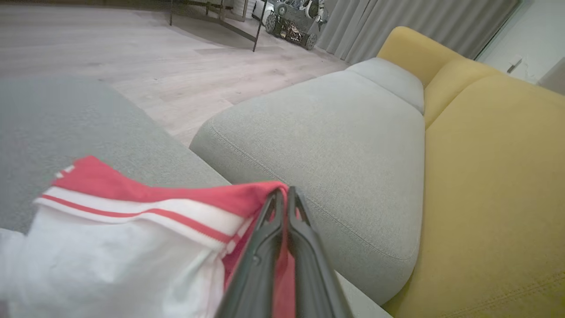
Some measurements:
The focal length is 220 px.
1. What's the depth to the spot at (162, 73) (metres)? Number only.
1.186
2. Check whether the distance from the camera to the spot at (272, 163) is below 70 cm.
yes
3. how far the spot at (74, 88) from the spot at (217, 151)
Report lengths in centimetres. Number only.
26.8
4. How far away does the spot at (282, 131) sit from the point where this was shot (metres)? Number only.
0.502
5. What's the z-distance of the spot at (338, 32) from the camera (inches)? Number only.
118.3
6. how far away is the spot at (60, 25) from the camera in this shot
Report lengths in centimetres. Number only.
119.1
